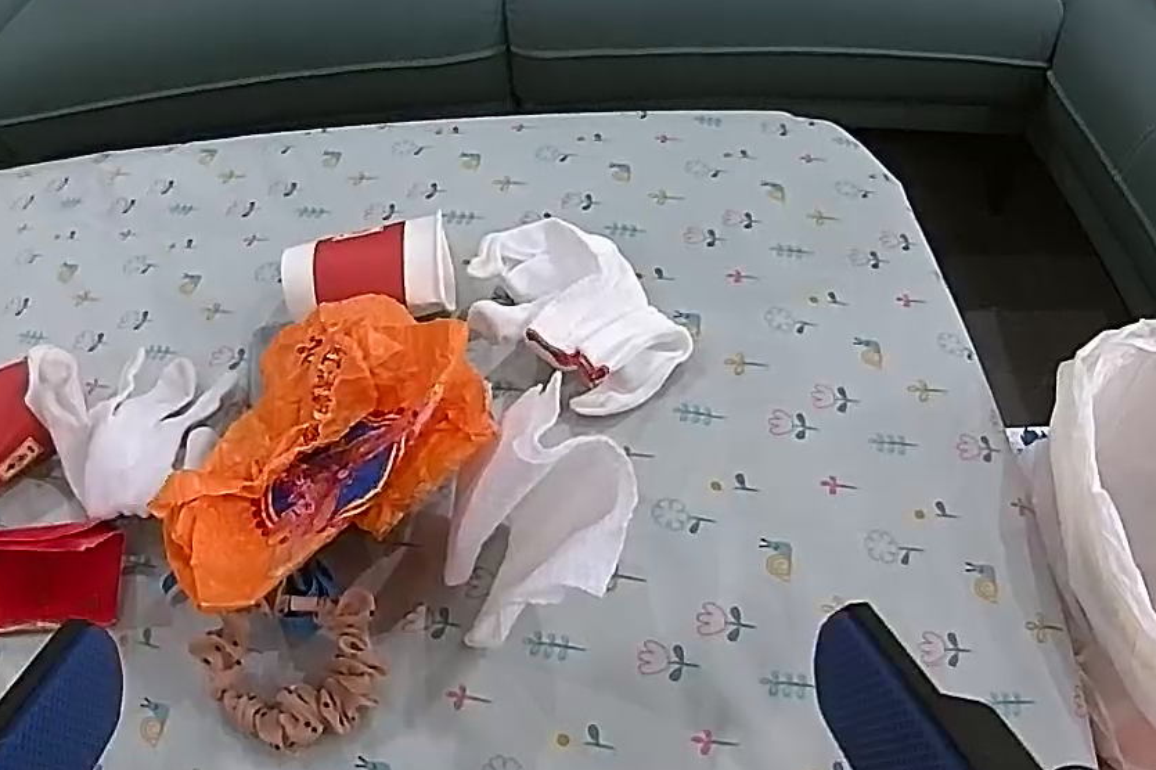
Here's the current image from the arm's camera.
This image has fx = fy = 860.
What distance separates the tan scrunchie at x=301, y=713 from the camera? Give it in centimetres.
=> 30.2 centimeters, roughly.
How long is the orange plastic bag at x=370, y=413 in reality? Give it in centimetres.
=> Around 15.0 centimeters, longest side.
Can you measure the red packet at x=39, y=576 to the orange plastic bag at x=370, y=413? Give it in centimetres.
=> Around 18.1 centimeters.
